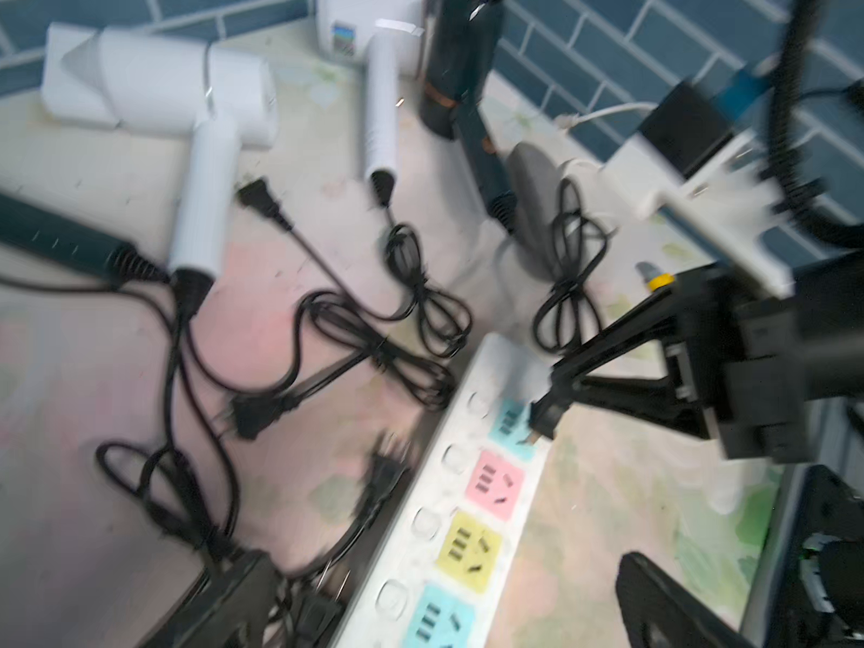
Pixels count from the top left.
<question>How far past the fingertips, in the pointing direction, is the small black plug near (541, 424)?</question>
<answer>11.9 cm</answer>
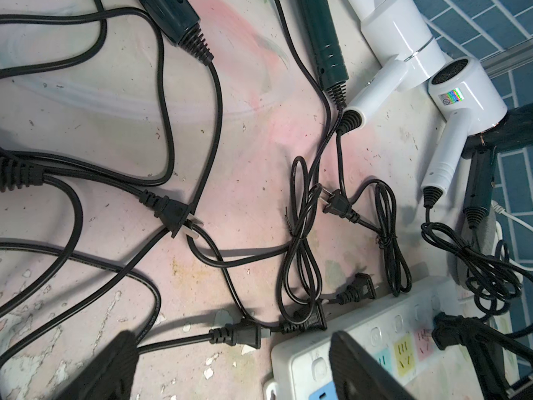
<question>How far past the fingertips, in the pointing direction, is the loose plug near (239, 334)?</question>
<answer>7.1 cm</answer>
